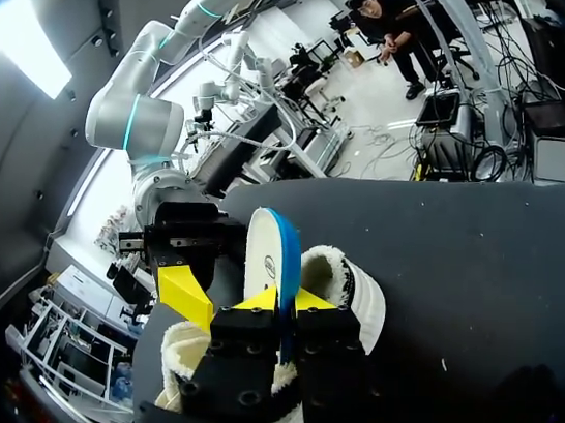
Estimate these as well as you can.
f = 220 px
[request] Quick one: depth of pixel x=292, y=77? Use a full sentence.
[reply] From where the picture was taken, pixel x=292, y=77 is about 74.9 inches away.
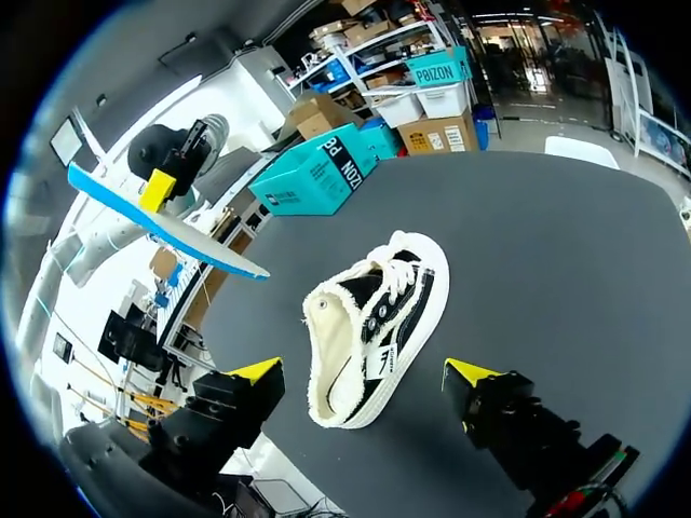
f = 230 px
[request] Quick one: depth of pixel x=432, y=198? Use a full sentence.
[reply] From where the picture was taken, pixel x=432, y=198 is about 15.7 inches away.
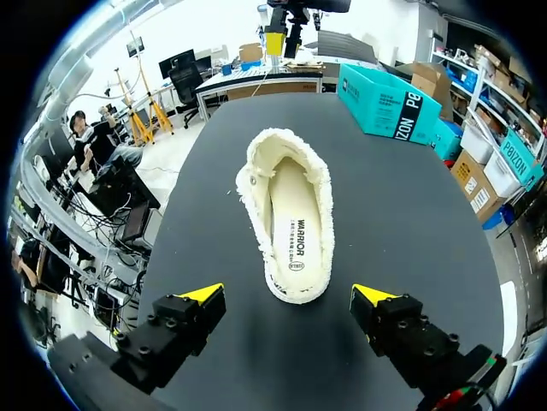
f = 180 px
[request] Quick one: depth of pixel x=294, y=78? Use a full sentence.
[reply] From where the picture was taken, pixel x=294, y=78 is about 40.3 inches away.
